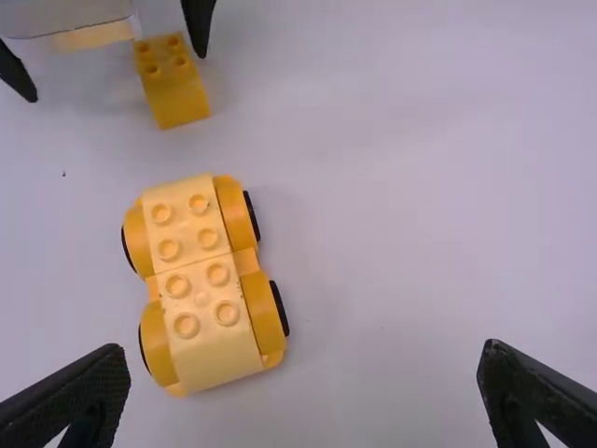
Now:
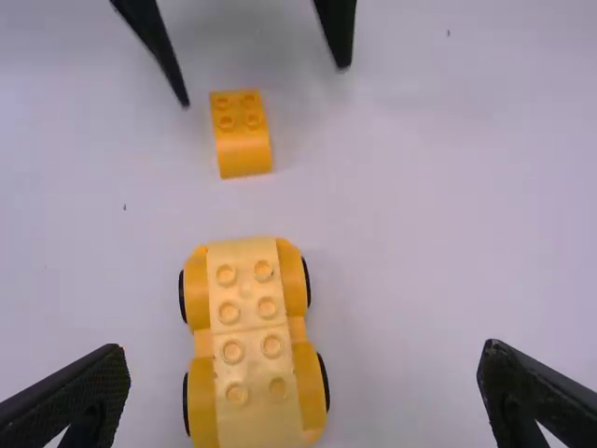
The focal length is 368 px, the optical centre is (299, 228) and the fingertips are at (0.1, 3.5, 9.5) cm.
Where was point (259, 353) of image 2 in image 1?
[204, 283]
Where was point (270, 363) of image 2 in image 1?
[216, 291]
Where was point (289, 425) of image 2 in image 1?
[244, 350]
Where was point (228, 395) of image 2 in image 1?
[177, 327]
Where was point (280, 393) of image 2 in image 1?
[230, 318]
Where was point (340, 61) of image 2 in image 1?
out of view
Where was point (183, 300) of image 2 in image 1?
[126, 248]
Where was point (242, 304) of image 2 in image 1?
[181, 239]
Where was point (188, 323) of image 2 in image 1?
[138, 271]
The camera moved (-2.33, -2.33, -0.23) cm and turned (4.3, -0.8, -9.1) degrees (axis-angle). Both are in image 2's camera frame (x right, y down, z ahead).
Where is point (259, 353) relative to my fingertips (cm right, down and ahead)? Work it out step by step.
Match in image 1: (204, 283)
Lens distortion: small
Corrected for the turn = (204, 283) rotated by (-4.3, 0.8, 9.1) degrees = (199, 296)
Parallax in x = 199 - 259 = -60 px
Pixels from centre = 199 - 299 = -100 px
Depth = (focal length * move right - pixels from centre * move ahead) / parallax = (368 * (-2.33) - (-100) * (-0.23)) / (-60) = (-857.44 - 23) / (-60) = -880.44 / (-60) = 14.7 cm
Right of the camera = (x - centre x) * depth / focal length = (259 - 299) * 14.7 / 368 = -1.6 cm
Down from the camera = (y - centre y) * depth / focal length = (353 - 228) * 14.7 / 368 = 5.0 cm
Offset = (right, down, depth) - fingertips = (-1.6, 5.0, 14.7) - (0.1, 3.5, 9.5) = (-1.7, 1.5, 5.2) cm
If I closed now, would that point be between the fingertips? no
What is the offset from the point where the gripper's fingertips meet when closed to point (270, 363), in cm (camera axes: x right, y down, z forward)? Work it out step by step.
Match in image 1: (216, 291)
Lens distortion: small
Corrected for the turn = (216, 291) rotated by (-4.3, 0.8, 9.1) degrees = (209, 306)
Parallax in x = 209 - 270 = -61 px
Pixels from centre = 209 - 299 = -90 px
Depth = (focal length * move right - pixels from centre * move ahead) / parallax = (368 * (-2.33) - (-90) * (-0.23)) / (-61) = (-857.44 - 20.7) / (-61) = -878.14 / (-61) = 14.4 cm
Right of the camera = (x - centre x) * depth / focal length = (270 - 299) * 14.4 / 368 = -1.1 cm
Down from the camera = (y - centre y) * depth / focal length = (363 - 228) * 14.4 / 368 = 5.3 cm
Offset = (right, down, depth) - fingertips = (-1.1, 5.3, 14.4) - (0.1, 3.5, 9.5) = (-1.2, 1.8, 4.9) cm
If I closed now, would that point be between the fingertips? no
